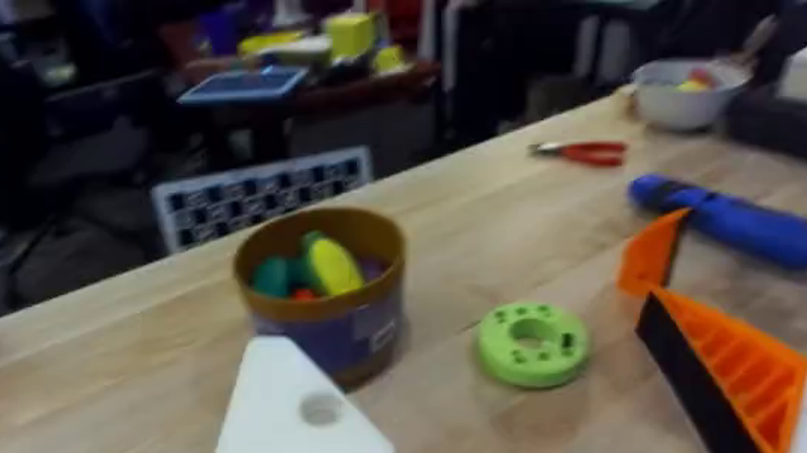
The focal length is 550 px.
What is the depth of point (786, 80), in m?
0.73
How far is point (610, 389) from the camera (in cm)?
42.3
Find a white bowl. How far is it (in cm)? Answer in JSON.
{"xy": [679, 91], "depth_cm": 76.7}
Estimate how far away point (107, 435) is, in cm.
42.5
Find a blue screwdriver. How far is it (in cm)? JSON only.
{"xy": [732, 224], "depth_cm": 54.7}
